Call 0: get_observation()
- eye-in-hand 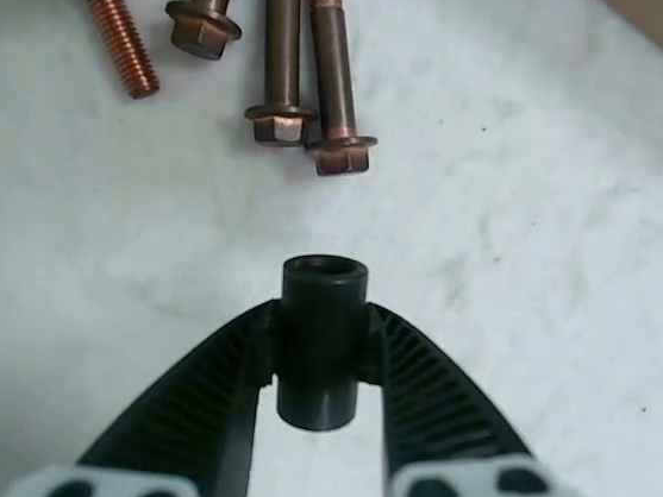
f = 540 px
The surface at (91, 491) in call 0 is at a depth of 7.4 cm.
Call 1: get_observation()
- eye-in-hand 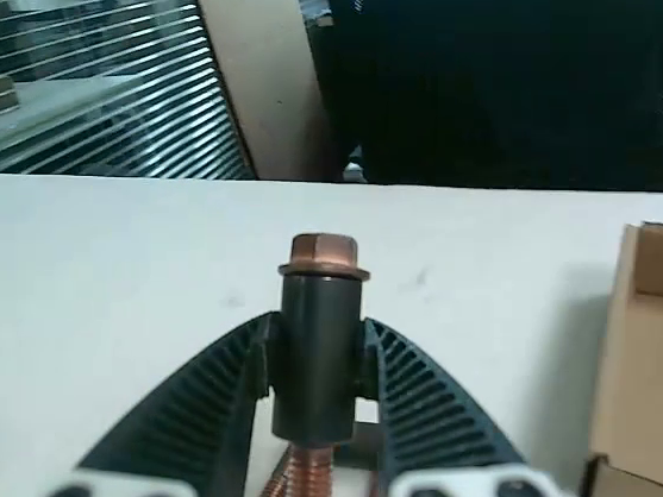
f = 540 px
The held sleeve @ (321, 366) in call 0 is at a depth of 11.8 cm.
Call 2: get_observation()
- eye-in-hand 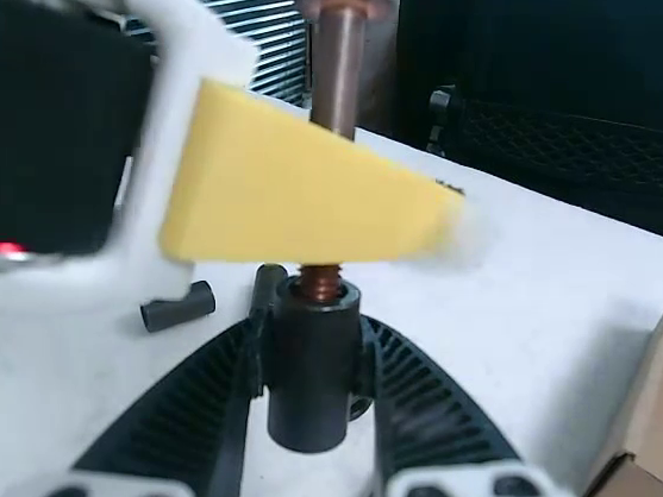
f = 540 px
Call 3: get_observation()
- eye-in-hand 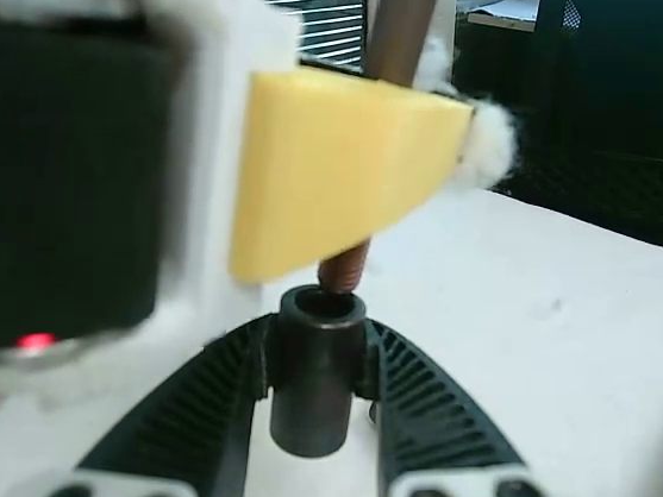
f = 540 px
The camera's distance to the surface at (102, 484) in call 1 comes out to 7.6 cm.
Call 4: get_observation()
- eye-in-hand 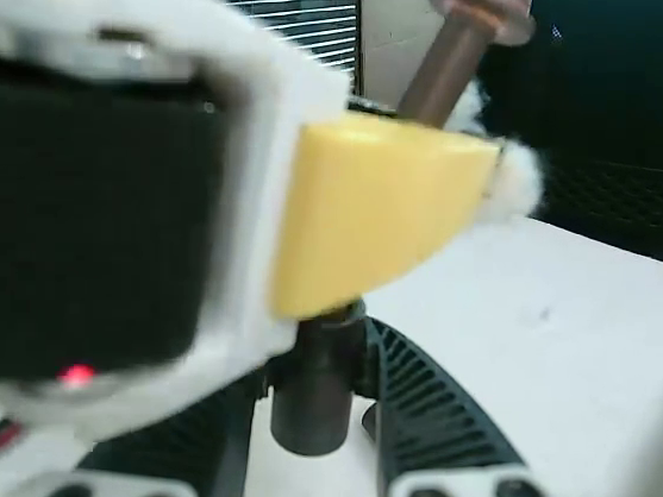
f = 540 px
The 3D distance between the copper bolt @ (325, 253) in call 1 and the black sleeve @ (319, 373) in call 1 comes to 2.8 cm.
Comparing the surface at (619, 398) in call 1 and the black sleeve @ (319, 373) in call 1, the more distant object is the surface at (619, 398) in call 1.
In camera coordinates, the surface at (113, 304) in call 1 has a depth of 36.6 cm.
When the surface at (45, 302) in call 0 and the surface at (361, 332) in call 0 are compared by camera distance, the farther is the surface at (45, 302) in call 0.
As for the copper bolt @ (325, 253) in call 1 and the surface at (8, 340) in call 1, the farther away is the surface at (8, 340) in call 1.
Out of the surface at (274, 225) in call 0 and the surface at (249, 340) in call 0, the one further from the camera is the surface at (274, 225) in call 0.
